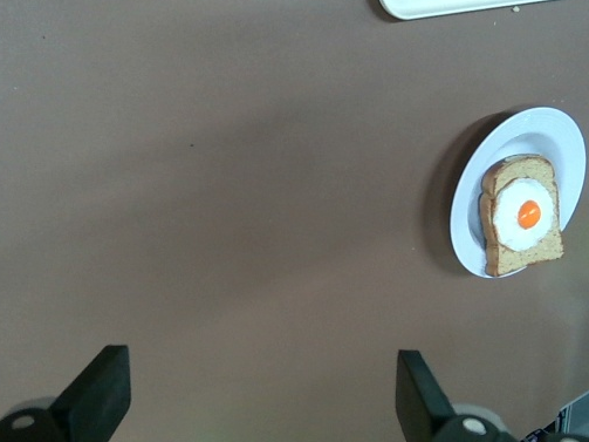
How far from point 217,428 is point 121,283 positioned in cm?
22.7

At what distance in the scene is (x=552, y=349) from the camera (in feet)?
2.54

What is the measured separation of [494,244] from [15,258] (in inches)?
20.20

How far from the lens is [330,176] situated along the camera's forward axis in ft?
1.55

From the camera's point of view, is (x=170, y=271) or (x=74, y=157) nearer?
(x=74, y=157)

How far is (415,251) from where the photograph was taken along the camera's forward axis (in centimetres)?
56.1

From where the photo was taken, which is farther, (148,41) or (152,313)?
(152,313)

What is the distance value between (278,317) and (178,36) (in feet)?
1.01

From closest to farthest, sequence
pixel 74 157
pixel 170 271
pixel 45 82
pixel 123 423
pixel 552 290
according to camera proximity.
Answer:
1. pixel 45 82
2. pixel 74 157
3. pixel 170 271
4. pixel 123 423
5. pixel 552 290

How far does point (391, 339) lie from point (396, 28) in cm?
38.2

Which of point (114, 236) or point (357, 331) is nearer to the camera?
point (114, 236)

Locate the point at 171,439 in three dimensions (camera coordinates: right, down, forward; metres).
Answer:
(-0.138, 0.244, 0.515)

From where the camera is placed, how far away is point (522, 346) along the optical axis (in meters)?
0.73

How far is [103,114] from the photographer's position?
36.4 centimetres

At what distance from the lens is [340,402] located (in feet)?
1.98

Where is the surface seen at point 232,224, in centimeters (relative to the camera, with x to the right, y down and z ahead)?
(-6.1, 0.3, 44.7)

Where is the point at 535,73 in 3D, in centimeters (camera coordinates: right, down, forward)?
(28.9, -17.7, 53.5)

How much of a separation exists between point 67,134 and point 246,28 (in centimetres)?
17.2

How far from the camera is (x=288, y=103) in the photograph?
16.71 inches

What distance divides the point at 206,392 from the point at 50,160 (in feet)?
0.98

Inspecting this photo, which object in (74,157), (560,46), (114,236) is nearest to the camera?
(74,157)

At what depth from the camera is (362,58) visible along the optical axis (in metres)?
0.44

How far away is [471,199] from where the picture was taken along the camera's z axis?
1.803ft
